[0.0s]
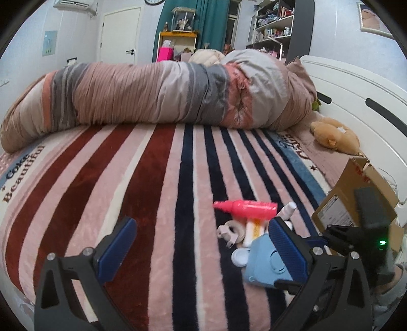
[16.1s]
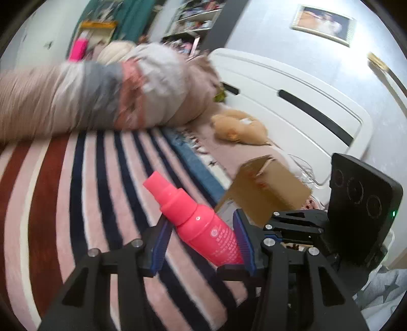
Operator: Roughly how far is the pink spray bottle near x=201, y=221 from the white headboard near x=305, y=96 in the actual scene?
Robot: around 931 mm
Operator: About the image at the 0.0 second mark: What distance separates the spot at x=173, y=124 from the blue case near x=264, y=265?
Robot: around 541 mm
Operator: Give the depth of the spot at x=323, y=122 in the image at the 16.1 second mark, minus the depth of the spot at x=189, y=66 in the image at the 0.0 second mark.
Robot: 113 mm
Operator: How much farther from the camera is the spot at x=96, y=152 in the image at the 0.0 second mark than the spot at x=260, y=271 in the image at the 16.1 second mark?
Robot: 296 mm
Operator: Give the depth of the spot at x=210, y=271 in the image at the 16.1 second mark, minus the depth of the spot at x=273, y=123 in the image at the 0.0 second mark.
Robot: -374 mm
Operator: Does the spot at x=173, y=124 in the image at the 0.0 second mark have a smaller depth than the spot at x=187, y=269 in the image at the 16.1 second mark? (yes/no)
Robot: no
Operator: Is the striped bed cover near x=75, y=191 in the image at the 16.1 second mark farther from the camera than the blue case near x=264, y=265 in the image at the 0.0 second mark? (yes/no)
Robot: yes
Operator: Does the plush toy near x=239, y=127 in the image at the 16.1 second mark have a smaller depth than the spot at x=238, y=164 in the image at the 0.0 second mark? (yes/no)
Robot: no
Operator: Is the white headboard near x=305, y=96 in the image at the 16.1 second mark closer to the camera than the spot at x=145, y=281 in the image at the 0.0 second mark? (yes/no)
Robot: no
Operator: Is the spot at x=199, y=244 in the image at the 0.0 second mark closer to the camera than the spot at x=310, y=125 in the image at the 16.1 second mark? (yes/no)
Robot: yes
